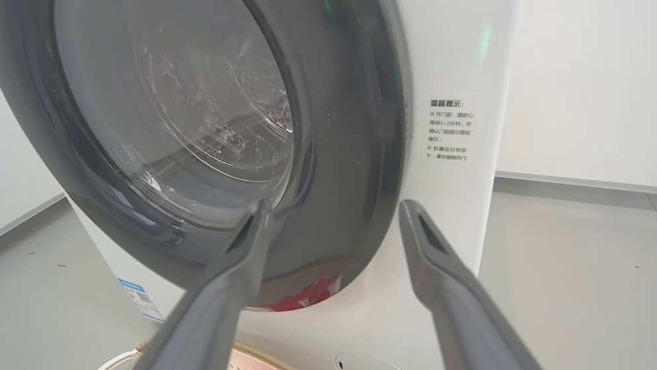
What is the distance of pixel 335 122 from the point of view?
0.201 metres

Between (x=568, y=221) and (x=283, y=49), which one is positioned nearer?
(x=283, y=49)

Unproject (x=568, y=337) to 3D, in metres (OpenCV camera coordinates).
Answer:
(0.376, 0.241, 0.513)

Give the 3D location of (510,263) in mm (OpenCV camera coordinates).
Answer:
(358, 156, 651)

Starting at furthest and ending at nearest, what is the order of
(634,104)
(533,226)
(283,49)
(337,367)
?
1. (533,226)
2. (634,104)
3. (337,367)
4. (283,49)

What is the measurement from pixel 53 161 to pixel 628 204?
110.4cm

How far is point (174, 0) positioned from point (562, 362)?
66.9 cm

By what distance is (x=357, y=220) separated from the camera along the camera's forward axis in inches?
9.10

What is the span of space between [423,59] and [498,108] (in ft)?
0.178

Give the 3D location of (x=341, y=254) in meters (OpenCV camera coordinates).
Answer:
(0.009, 0.054, 0.254)

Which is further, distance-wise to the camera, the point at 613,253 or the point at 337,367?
the point at 613,253

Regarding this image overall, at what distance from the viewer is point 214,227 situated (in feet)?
1.156

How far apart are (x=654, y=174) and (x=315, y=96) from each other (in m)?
0.849

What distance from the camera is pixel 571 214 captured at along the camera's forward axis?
753 millimetres

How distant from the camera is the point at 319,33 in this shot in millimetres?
174

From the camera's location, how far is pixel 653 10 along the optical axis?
52.3 cm

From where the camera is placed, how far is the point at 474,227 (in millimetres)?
247

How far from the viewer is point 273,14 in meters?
0.179

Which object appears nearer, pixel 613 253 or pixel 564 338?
pixel 564 338

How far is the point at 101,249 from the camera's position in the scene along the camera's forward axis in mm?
498

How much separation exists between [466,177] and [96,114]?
1.258ft

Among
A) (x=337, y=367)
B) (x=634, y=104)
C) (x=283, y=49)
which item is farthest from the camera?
(x=634, y=104)

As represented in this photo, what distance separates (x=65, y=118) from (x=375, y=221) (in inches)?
14.02
